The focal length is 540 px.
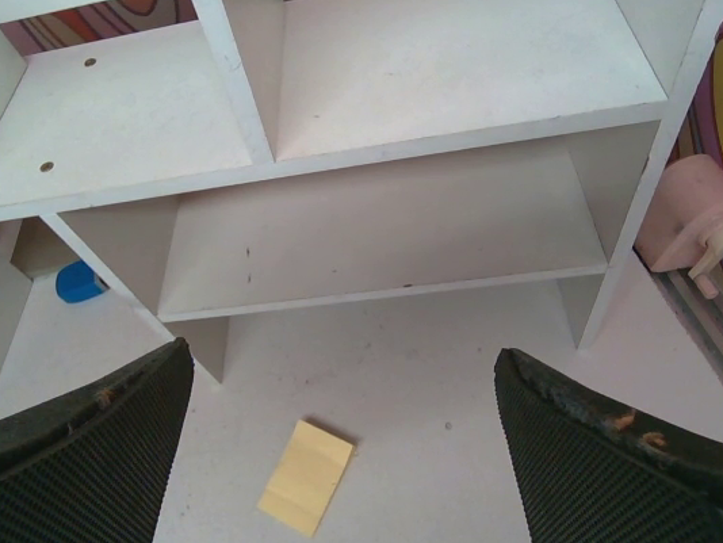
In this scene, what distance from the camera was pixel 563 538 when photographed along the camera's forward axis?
4.00 inches

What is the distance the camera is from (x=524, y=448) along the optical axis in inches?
4.92

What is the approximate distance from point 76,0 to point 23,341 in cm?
37.0

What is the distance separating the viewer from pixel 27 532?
0.234ft

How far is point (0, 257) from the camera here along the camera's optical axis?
55.6 centimetres

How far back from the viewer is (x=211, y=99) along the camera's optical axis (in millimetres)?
302

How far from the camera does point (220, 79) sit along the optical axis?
312 millimetres

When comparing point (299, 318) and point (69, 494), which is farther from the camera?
point (299, 318)

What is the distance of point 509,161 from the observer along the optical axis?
40.6cm

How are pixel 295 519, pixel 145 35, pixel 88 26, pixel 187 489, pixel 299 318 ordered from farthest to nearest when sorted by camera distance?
pixel 88 26 → pixel 299 318 → pixel 187 489 → pixel 295 519 → pixel 145 35

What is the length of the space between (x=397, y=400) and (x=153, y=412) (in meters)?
0.34

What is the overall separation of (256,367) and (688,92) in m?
0.38

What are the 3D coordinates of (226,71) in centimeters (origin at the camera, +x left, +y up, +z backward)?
(5.6, 8.3, -22.3)

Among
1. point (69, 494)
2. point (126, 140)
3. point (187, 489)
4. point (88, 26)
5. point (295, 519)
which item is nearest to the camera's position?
point (69, 494)

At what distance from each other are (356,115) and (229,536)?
1.075 ft

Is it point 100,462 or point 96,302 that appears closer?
point 100,462

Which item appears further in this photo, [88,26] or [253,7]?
[88,26]

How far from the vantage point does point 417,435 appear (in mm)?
423

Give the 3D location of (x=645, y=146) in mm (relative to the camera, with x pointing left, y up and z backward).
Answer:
(-142, 62, -272)

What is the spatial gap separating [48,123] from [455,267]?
0.882 ft

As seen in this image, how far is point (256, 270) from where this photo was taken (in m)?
0.39

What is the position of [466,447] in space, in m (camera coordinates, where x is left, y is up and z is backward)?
(-0.081, -0.137, -0.412)

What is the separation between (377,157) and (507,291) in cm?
26.2
